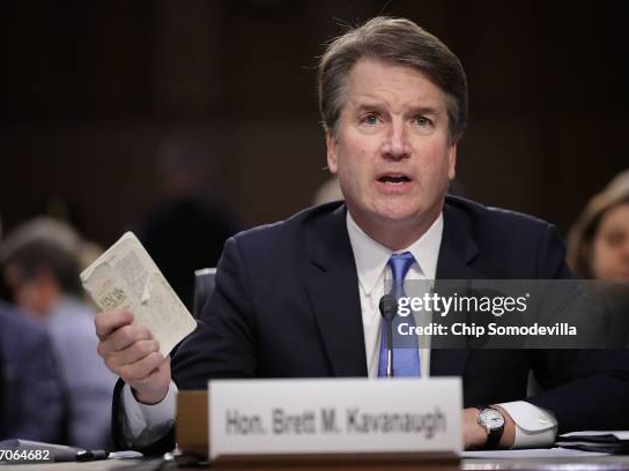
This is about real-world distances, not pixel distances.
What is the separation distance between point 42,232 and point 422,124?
6.49 m

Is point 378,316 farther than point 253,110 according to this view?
No

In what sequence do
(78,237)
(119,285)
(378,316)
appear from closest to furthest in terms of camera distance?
1. (119,285)
2. (378,316)
3. (78,237)

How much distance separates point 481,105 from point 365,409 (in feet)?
36.9

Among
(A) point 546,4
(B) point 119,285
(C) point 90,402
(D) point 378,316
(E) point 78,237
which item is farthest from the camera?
(A) point 546,4

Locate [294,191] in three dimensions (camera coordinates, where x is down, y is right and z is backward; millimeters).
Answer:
(-326, -148, -14729)

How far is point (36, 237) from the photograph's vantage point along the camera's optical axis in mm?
10637

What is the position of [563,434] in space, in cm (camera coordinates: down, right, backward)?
(39, 49, -397)

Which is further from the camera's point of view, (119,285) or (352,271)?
(352,271)

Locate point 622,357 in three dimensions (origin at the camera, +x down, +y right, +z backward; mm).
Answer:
(265, 670, -4366)

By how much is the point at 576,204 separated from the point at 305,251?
9.56 m

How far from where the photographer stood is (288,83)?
14.6m

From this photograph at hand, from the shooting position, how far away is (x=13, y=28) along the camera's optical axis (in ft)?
48.7

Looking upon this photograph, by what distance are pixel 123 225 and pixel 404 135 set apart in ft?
36.1

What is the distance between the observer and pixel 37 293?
10.7 m

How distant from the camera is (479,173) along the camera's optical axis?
14.0 metres

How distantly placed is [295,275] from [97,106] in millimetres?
10561

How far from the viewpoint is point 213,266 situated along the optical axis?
396 inches

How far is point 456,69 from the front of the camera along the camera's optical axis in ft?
14.6

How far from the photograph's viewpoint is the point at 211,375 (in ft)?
14.1

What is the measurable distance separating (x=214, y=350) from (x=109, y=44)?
35.0ft

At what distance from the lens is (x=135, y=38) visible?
1473 centimetres

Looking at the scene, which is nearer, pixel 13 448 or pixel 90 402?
pixel 13 448
